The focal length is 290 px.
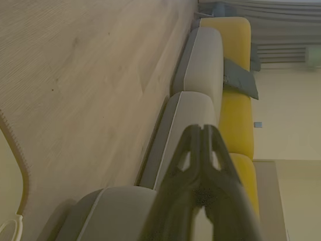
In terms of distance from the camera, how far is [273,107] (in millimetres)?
3357

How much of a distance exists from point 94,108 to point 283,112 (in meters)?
2.751

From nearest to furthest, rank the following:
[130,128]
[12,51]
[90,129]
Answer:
[12,51] < [90,129] < [130,128]

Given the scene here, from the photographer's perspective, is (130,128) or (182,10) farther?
(182,10)

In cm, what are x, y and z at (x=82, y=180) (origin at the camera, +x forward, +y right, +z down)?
(102.0, -25.7, 19.7)

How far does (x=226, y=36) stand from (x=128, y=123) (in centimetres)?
213.5

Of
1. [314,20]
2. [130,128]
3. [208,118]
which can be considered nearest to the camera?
[130,128]

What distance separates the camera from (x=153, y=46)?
1.801 m

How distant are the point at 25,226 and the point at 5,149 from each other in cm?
34.0

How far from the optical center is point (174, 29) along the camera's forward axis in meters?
2.362

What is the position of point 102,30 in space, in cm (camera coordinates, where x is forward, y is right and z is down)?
(113.2, -22.4, -35.0)

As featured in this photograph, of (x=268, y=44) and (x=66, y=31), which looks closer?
(x=66, y=31)

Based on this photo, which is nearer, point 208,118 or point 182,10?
point 208,118

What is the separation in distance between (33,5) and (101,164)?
0.614 meters

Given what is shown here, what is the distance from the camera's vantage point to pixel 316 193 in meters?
2.758

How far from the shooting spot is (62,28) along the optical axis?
2.884ft

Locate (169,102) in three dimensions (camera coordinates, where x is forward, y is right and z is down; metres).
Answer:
(2.024, 0.064, -0.128)

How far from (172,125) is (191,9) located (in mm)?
1959

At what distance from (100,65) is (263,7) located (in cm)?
331.0

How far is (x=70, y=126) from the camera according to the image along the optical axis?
942mm

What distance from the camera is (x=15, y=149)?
0.504 meters

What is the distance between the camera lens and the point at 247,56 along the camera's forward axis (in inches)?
125.01

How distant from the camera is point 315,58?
3.688 m
